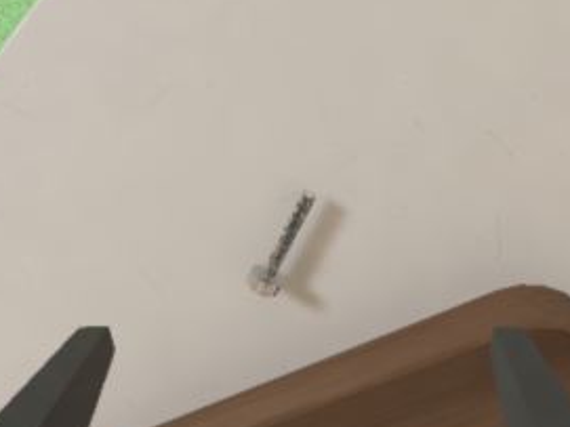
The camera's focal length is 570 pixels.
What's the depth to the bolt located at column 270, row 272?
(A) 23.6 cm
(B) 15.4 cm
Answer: A
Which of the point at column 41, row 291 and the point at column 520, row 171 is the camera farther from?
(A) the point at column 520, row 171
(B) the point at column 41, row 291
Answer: B
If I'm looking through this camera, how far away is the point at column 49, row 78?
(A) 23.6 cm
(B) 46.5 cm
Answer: A
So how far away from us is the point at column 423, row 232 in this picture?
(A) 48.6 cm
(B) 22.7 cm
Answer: B
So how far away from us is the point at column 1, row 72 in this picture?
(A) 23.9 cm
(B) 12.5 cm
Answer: A
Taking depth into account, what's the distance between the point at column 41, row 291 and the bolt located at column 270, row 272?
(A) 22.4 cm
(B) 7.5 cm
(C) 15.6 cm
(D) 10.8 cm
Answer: D
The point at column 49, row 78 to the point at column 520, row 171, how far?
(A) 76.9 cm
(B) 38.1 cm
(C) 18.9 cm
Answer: C
